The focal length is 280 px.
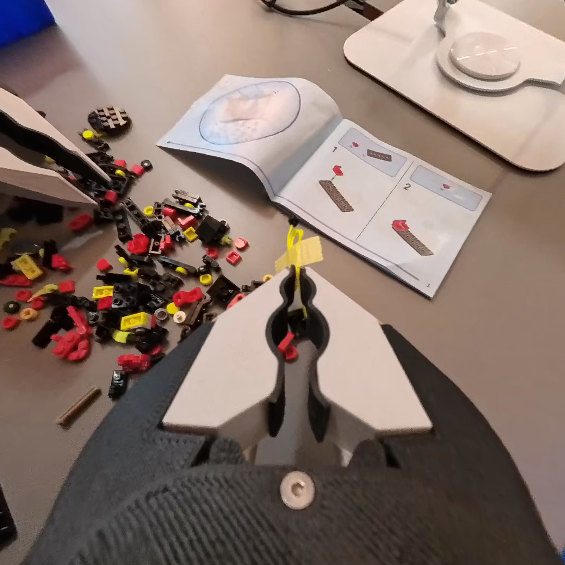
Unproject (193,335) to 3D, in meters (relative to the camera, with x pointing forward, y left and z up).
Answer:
(0.091, 0.028, -0.017)

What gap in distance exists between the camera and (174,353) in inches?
3.32

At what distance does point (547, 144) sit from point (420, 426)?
0.287 m

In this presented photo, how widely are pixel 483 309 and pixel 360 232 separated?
9.7cm

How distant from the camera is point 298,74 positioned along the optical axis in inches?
10.89

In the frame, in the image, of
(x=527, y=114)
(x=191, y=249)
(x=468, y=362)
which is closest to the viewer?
(x=468, y=362)

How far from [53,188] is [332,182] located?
0.607 feet

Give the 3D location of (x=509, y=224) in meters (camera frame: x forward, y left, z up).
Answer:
(0.203, -0.169, 0.043)

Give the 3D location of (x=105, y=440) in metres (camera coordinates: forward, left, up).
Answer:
(0.062, 0.038, -0.034)

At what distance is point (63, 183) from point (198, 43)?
21.3 centimetres

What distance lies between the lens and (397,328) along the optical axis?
179mm

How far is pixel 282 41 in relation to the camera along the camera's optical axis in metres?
0.296

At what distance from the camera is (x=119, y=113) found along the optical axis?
0.260m

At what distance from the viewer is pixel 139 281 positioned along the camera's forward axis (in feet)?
0.662

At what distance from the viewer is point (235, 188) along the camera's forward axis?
0.229 m

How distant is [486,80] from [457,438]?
0.319 metres

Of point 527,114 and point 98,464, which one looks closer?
point 98,464

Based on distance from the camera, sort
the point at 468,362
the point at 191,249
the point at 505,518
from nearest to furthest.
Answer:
1. the point at 505,518
2. the point at 468,362
3. the point at 191,249

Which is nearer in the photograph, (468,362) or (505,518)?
(505,518)

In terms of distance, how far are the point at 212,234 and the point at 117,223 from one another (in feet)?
0.251

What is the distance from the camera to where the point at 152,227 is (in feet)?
0.673

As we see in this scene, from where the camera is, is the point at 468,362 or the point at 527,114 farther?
the point at 527,114

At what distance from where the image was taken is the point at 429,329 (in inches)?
6.98
